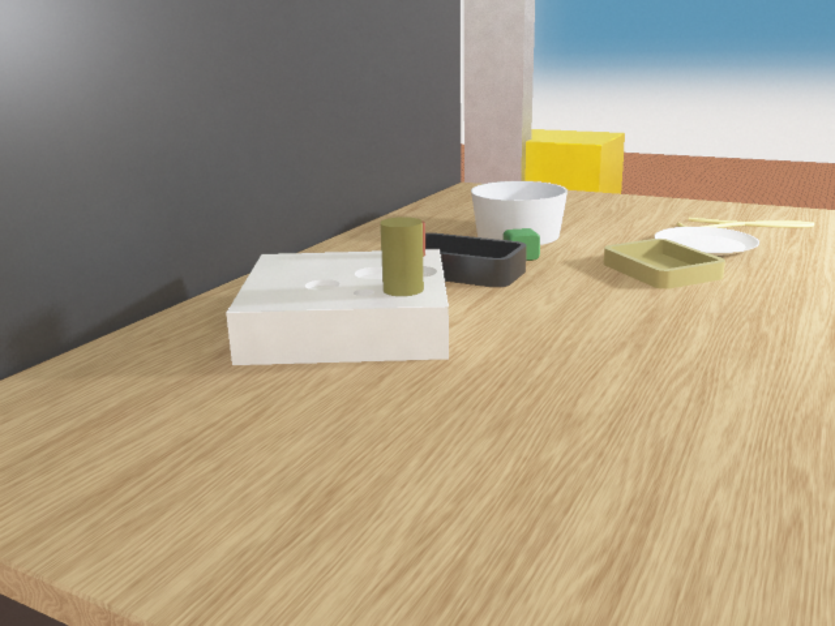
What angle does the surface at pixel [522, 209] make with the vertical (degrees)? 8
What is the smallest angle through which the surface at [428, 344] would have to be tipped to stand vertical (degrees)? 0
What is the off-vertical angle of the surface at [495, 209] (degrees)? 8
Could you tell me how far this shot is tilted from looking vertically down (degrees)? 70
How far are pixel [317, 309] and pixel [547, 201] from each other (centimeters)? 47.0
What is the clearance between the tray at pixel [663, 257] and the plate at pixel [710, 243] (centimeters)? 0.8
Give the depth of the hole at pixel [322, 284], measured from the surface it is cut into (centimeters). 0.6
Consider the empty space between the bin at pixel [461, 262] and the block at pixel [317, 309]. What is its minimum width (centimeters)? 4.2
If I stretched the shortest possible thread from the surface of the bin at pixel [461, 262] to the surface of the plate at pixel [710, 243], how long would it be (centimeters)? 20.6
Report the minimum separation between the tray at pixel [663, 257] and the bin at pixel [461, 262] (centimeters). 10.4
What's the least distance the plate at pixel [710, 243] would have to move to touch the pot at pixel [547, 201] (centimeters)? 13.0
